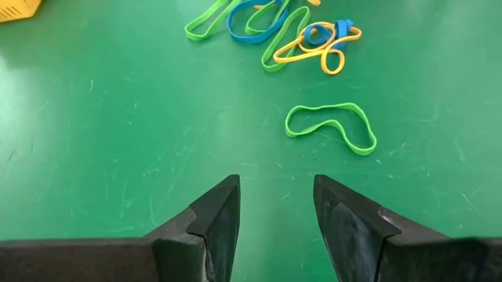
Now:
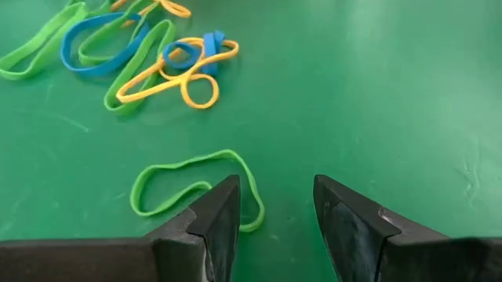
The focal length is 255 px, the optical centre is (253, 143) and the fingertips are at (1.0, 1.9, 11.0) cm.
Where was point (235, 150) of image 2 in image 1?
[356, 103]
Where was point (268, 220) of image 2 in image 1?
[376, 150]
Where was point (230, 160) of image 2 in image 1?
[349, 111]
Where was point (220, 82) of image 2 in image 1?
[345, 57]
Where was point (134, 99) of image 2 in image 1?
[285, 61]
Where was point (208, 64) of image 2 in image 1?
[339, 43]
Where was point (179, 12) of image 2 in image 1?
[314, 2]
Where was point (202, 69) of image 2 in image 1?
[334, 46]
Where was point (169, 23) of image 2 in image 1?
[307, 9]
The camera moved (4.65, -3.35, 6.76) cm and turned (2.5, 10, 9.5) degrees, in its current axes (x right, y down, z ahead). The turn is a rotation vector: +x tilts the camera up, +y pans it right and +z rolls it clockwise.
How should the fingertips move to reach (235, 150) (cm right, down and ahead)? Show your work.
Same point in image 1: (356, 103)
Lens distortion: small
With the camera's turn undone = (356, 103) rotated by (-2.5, -10, -9.5) degrees = (300, 104)
Disparity in x = 300 - 235 = 65 px
Pixels from centre = 300 - 253 = 47 px
Depth = (focal length · move right - pixels from centre · move ahead) / disparity = (255 · 4.65 - 47 · 6.76) / 65 = (1185.75 - 317.72) / 65 = 868.03 / 65 = 13.4 cm
Right of the camera = (x - centre x) · depth / focal length = (235 - 253) · 13.4 / 255 = -0.9 cm
Down from the camera = (y - centre y) · depth / focal length = (150 - 143) · 13.4 / 255 = 0.4 cm
Offset = (right, down, depth) - fingertips = (-0.9, 0.4, 13.4) - (1.0, 1.9, 11.0) = (-1.9, -1.5, 2.4) cm
Would closing now pinch that exact spot? no
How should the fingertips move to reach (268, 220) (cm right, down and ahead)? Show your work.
Same point in image 1: (376, 150)
Lens distortion: small
With the camera's turn undone = (376, 150) rotated by (-2.5, -10, -9.5) degrees = (326, 145)
Disparity in y = 145 - 220 = -75 px
Pixels from centre = 145 - 143 = 2 px
Depth = (focal length · move down - pixels from centre · move ahead) / disparity = (255 · (-3.35) - 2 · 6.76) / (-75) = (-854.25 - 13.52) / (-75) = -867.77 / (-75) = 11.6 cm
Right of the camera = (x - centre x) · depth / focal length = (268 - 253) · 11.6 / 255 = 0.7 cm
Down from the camera = (y - centre y) · depth / focal length = (220 - 143) · 11.6 / 255 = 3.5 cm
Offset = (right, down, depth) - fingertips = (0.7, 3.5, 11.6) - (1.0, 1.9, 11.0) = (-0.3, 1.6, 0.6) cm
Would closing now pinch that exact spot? maybe
